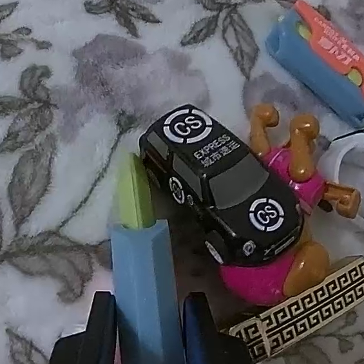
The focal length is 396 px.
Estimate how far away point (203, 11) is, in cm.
18.9
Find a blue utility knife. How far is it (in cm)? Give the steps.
Position in the image: (147, 313)
Endpoints: (115, 296), (175, 290)
Span in the image = sqrt((175 - 115)^2 + (296 - 290)^2) = 60 px
True span: about 1.8 cm
Distance = focal length * true span / span in the image = 396 * 1.8 / 60 = 11.9 cm
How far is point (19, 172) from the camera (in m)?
0.156
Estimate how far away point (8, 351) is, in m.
0.141
